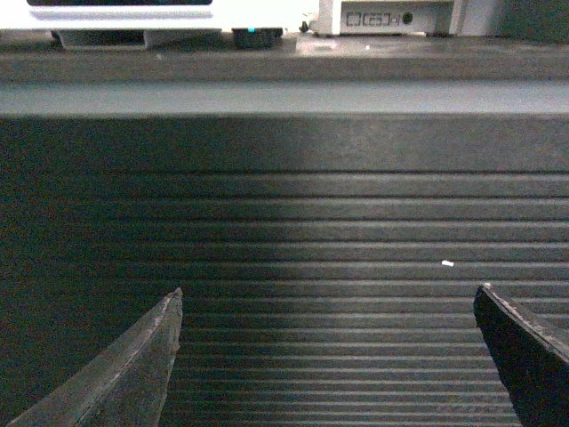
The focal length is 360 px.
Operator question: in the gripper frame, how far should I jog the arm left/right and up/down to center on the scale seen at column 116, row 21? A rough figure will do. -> 0.15 m left, then 0.06 m up
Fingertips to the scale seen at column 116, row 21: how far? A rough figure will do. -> roughly 0.28 m
